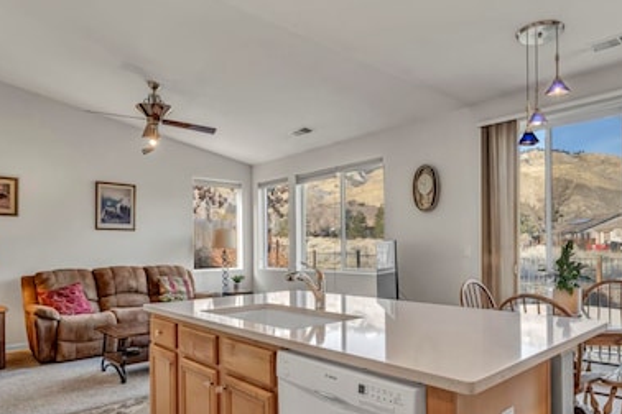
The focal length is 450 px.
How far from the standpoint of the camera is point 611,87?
3.50 meters

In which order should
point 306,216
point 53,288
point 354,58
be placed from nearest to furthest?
point 354,58 → point 53,288 → point 306,216

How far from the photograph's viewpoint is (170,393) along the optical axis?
7.56 ft

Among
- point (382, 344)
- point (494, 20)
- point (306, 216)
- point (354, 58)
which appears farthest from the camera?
point (306, 216)

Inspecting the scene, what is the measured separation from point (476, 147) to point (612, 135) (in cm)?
120

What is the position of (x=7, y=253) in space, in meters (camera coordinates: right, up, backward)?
(-3.58, -0.60, -5.68)

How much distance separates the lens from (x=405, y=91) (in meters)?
4.45

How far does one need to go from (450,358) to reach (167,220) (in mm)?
6224

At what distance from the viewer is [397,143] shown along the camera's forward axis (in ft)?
17.2

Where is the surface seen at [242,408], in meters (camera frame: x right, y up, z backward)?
(-0.26, -0.80, -1.73)

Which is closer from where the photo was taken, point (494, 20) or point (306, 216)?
point (494, 20)

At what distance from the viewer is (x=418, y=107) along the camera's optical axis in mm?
4732

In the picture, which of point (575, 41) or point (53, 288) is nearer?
point (575, 41)

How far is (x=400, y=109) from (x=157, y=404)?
144 inches

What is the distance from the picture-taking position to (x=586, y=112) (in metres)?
3.74

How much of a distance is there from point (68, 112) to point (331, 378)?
608 cm

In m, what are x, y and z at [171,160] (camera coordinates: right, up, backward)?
(-2.02, 0.65, -6.98)

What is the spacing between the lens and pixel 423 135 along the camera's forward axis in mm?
4974

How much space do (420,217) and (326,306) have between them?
2924 millimetres

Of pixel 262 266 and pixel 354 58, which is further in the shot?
pixel 262 266

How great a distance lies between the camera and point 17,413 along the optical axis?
3.43 m

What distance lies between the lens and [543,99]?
3909mm

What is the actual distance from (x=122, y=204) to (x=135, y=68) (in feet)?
7.56
